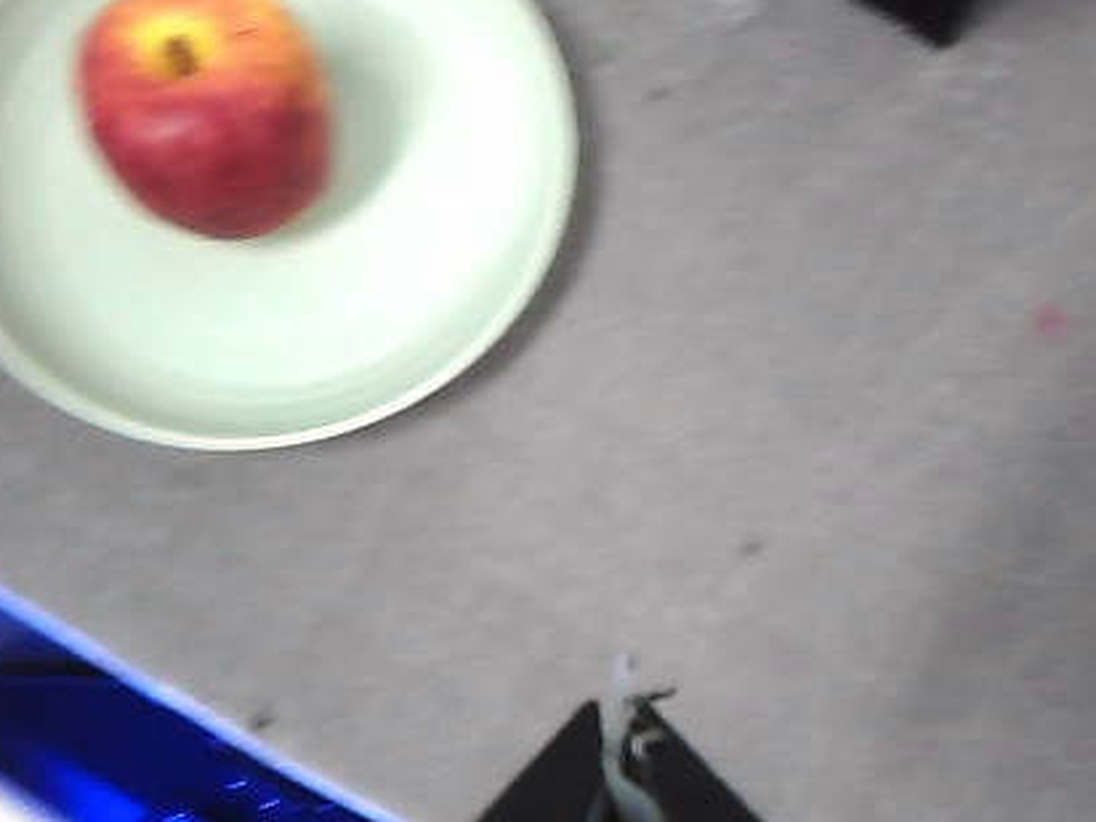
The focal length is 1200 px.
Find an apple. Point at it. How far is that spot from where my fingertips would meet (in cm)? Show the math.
Where the fingertips would meet: at (618, 733), depth ≈ 13.4 cm
Apple: at (200, 73), depth ≈ 33.6 cm
Forward = object depth - fingertip depth = 33.6 - 13.4 = 20.2 cm
Right of the fingertips ≈ -11.7 cm
Down from the fingertips ≈ -14.6 cm
Total distance = √(forward² + right² + down²) = √(20.2² + (-11.7)² + (-14.6)²) = 27.5 cm
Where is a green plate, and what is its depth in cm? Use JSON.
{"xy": [168, 333], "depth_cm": 38.3}
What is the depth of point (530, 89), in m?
0.40
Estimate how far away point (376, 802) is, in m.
0.36
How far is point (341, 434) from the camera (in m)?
0.39
